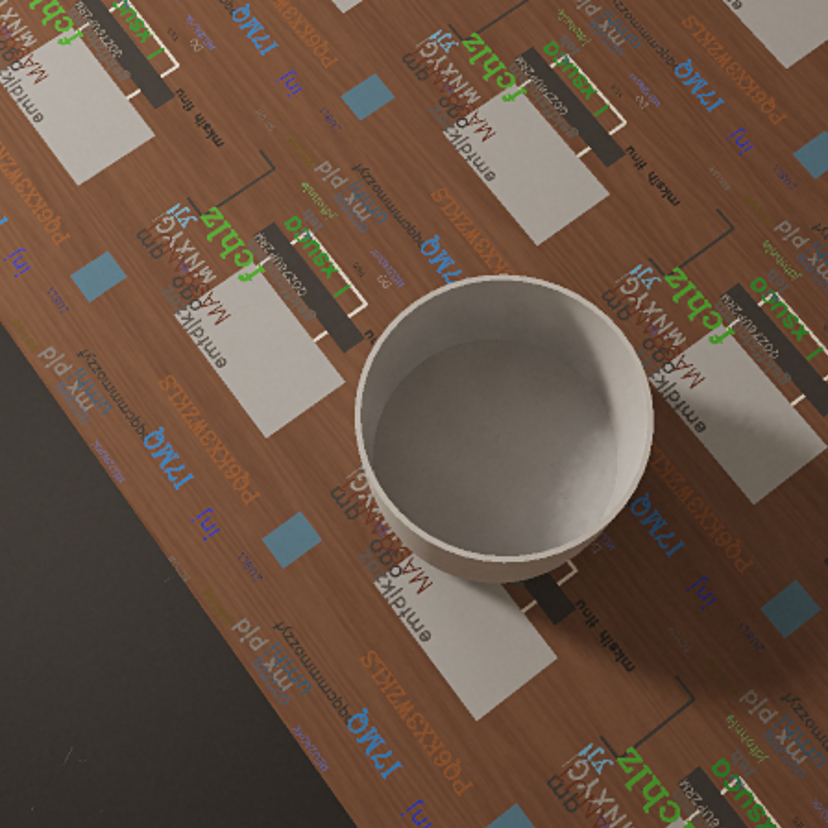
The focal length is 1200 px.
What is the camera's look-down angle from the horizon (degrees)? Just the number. 74
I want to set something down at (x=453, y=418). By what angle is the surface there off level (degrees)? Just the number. 0
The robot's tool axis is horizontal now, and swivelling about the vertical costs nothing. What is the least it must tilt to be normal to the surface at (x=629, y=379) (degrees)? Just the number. 1
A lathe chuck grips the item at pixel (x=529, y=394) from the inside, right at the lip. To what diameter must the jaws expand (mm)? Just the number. 119
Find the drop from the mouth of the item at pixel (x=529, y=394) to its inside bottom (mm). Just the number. 70
